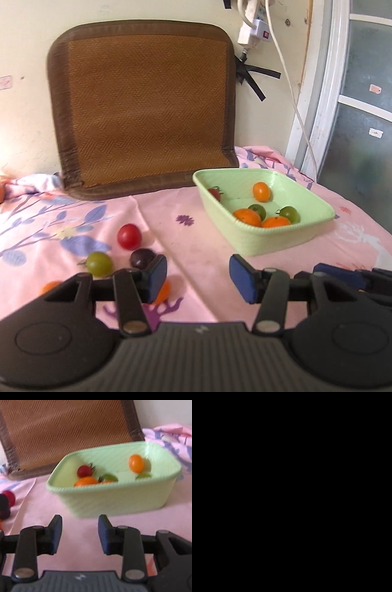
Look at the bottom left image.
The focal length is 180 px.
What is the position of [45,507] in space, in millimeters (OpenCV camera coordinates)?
(-78, 19, 284)

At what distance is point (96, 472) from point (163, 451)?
138 millimetres

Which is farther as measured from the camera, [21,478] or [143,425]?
[143,425]

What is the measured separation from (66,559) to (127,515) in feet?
0.31

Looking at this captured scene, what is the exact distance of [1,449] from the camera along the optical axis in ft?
1.61

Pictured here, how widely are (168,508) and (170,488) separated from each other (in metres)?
0.03

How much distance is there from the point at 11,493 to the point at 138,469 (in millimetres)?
224

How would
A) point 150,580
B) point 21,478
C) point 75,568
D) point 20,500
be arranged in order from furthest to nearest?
point 21,478
point 20,500
point 75,568
point 150,580

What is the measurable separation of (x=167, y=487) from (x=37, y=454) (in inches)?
15.24

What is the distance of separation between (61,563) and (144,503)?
0.389 feet

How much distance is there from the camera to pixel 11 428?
0.45 m

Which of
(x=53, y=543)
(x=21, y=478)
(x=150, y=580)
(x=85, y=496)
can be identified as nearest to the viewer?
(x=150, y=580)

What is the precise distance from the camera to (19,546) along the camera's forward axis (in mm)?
74

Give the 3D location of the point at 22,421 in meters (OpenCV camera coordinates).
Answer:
(-0.196, -0.198, 0.447)

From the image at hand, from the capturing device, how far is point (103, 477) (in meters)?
0.28

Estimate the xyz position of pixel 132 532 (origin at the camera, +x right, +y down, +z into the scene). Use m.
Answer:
(0.019, 0.019, 0.095)

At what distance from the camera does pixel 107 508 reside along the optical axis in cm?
22.7

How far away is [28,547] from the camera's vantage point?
7.4 cm

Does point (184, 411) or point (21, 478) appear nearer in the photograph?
point (21, 478)

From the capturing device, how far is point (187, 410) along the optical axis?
481 mm

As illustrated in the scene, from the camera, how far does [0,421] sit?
1.452ft

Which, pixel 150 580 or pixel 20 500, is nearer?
pixel 150 580

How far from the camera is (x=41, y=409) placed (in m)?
0.44
